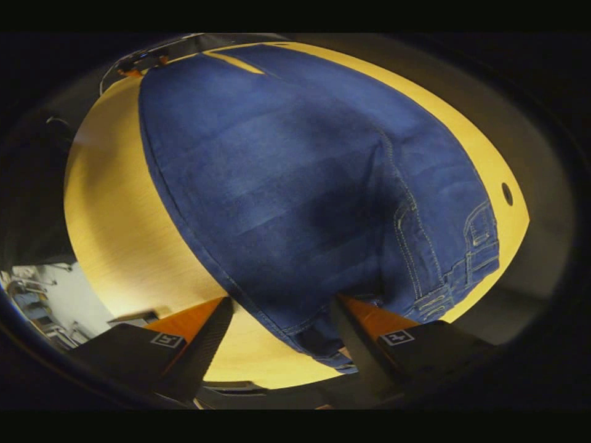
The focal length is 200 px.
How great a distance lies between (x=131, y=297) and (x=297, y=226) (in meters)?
0.193

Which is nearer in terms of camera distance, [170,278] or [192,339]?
[192,339]

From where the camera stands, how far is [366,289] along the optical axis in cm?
14.4

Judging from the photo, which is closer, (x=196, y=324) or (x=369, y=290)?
(x=196, y=324)

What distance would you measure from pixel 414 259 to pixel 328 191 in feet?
0.324

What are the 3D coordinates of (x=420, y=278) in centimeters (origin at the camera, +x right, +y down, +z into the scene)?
(11.1, 5.5, 14.1)

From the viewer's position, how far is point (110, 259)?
0.135 m

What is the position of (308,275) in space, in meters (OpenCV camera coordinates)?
(0.010, 0.045, 0.139)

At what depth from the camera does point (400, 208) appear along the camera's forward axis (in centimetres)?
14.6

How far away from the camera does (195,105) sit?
0.143 meters

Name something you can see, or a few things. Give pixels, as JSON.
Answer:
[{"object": "waist", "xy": [332, 351]}]

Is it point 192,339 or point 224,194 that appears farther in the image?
point 224,194

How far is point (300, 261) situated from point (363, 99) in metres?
0.182

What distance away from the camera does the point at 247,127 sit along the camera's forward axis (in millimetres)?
138

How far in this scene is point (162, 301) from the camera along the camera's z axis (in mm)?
142

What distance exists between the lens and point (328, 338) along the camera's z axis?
13.9cm

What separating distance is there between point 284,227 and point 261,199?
0.090 feet

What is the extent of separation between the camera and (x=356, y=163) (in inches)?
5.61
